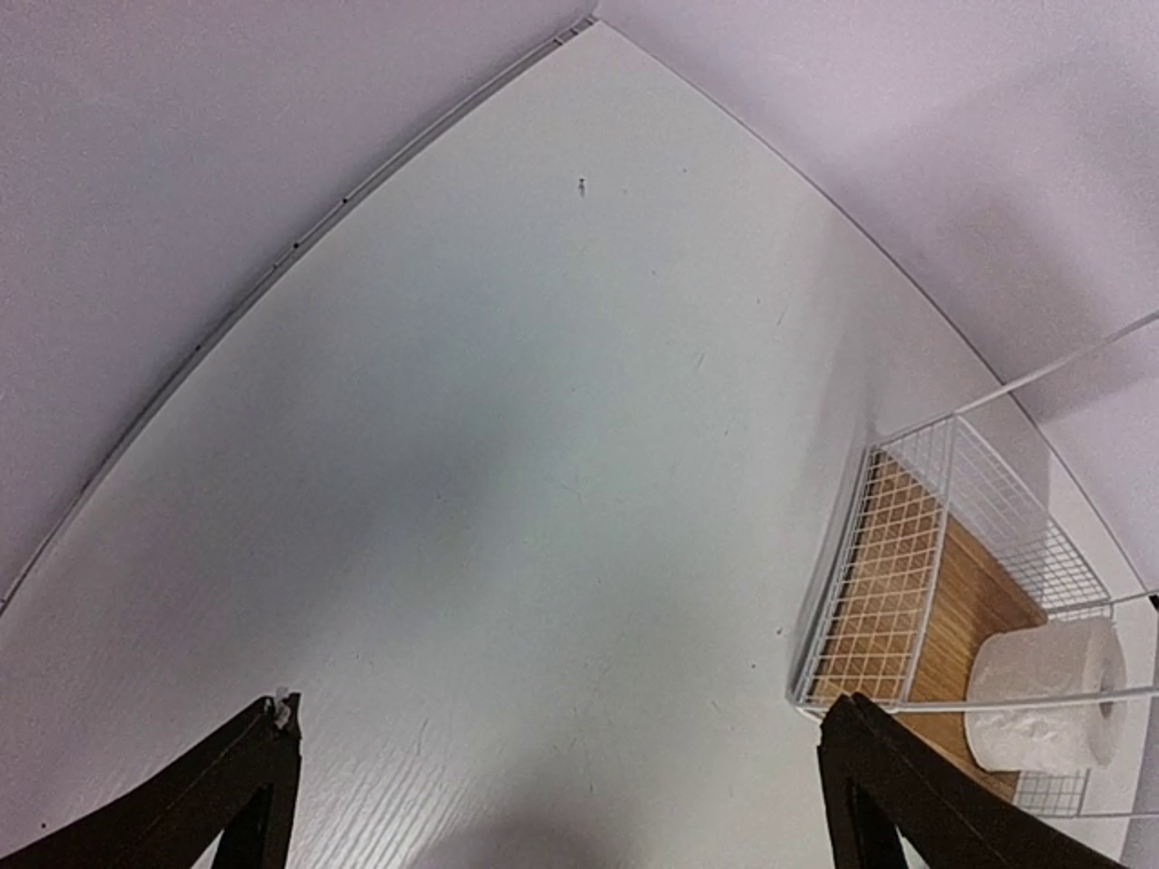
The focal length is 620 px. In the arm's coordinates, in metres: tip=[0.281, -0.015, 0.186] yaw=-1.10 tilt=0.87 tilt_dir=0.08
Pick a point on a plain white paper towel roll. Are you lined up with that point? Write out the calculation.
Plain white paper towel roll: at (1056, 659)
Spot straight below the gripper: (389, 673)
Error right in the image: about 0.413 m
Error up in the image: about -0.029 m, after correcting for the viewing angle (in raw pixels, the point is above the landing spot)
Image right, in the arm's axes = (cos(yaw), sin(yaw)) = (cos(-1.10), sin(-1.10)) = (0.454, -0.891)
Image up, in the arm's axes = (-sin(yaw), cos(yaw)) = (0.891, 0.454)
Move = error right * image right + error up * image up = 0.413 * (0.454, -0.891) + (-0.029) * (0.891, 0.454) = (0.162, -0.381) m
Target = tip + move = (0.281, -0.015) + (0.162, -0.381) = (0.443, -0.396) m
Distance to move = sqrt(0.162^2 + (-0.381)^2) = 0.414 m
Lined up (within 0.02 m)? 0.414 >= 0.02, so no
